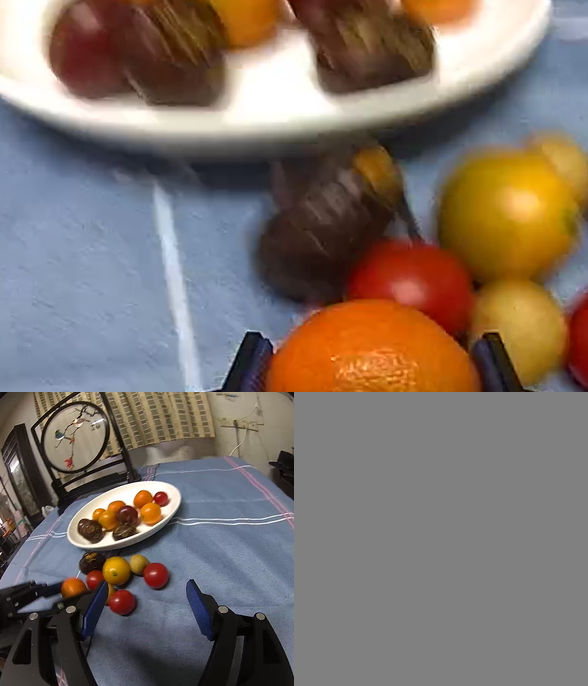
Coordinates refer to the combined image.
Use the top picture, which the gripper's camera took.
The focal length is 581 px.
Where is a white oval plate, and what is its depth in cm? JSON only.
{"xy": [21, 58], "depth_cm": 18.9}
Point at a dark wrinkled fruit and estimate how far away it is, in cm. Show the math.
Position in the image: (318, 238)
Edge pixels: (294, 192), (368, 249)
Size in pixels = sqrt((368 - 294)**2 + (249 - 192)**2) = 93 px
True size ~ 2.1 cm
Depth = focal length * true size / size in pixels = 581 * 2.1 / 93 = 13.1 cm
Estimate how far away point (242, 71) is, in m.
0.205
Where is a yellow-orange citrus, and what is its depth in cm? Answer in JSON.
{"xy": [506, 214], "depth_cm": 13.9}
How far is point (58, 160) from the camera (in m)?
0.174
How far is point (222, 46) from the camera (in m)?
0.181
